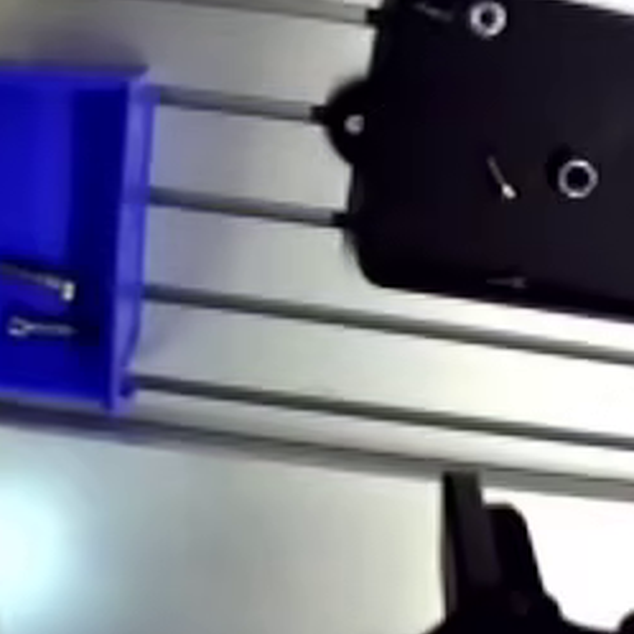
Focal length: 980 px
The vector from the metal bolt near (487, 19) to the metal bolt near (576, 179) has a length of 8.8 cm.
